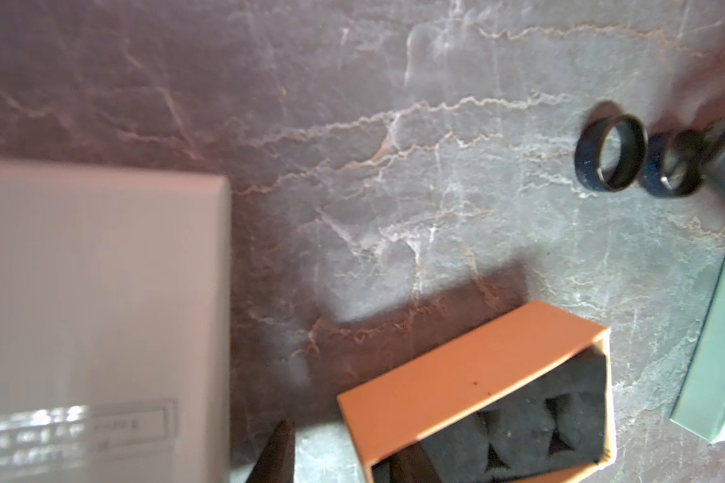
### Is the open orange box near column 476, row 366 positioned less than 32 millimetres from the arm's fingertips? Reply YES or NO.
NO.

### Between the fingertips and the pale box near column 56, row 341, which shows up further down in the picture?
The fingertips.

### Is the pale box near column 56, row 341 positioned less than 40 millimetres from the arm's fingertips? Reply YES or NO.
NO.

